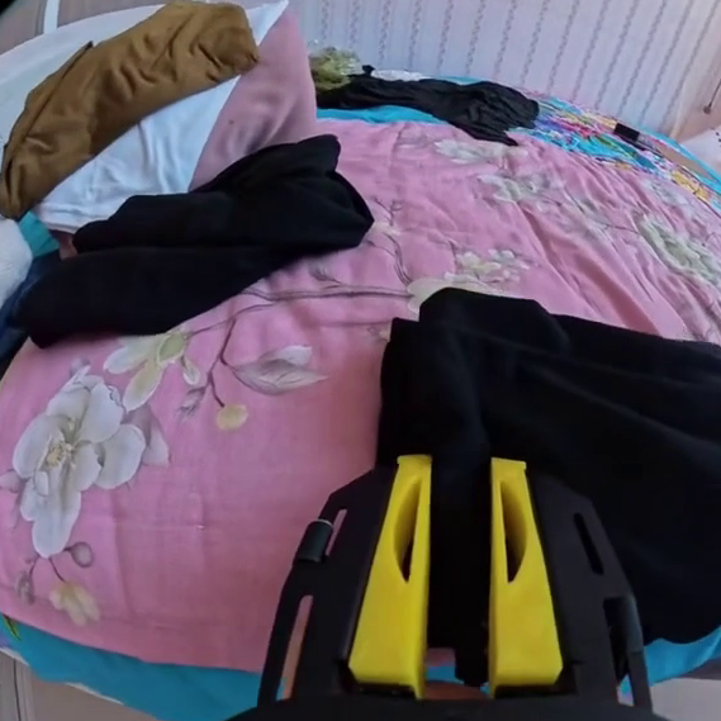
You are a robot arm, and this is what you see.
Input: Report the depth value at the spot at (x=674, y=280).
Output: 35.2 cm
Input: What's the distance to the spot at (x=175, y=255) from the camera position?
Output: 27.8 cm
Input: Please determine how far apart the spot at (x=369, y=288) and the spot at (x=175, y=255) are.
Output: 16.1 cm
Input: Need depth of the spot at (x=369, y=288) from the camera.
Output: 29.2 cm
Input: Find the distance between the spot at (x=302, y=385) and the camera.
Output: 23.9 cm
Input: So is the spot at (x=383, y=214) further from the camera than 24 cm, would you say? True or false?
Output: True
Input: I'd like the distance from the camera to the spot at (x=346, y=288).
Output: 29.4 cm
